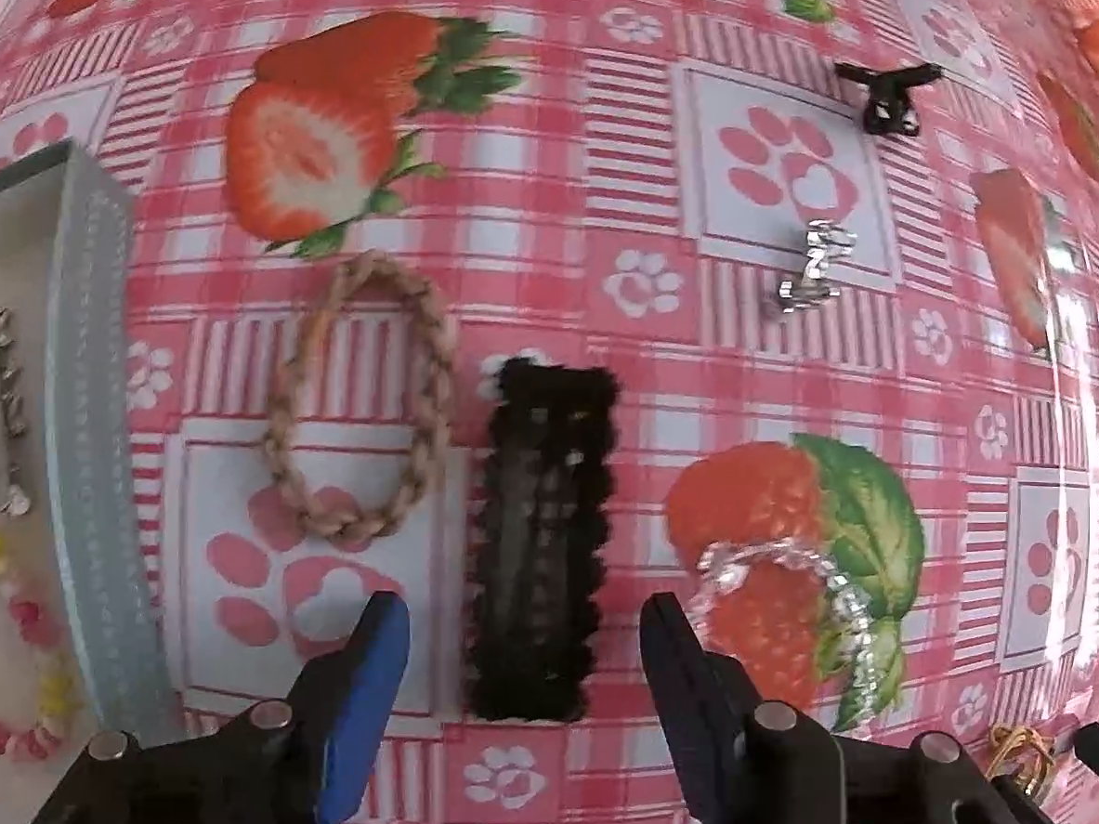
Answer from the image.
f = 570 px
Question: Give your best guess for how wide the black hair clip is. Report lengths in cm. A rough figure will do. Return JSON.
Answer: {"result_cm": 3}

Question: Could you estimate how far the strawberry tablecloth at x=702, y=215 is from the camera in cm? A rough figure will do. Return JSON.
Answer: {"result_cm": 14}

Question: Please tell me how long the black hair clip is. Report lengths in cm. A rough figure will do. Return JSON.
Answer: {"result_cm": 8}

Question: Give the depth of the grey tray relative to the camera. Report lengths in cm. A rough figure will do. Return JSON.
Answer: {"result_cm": 10}

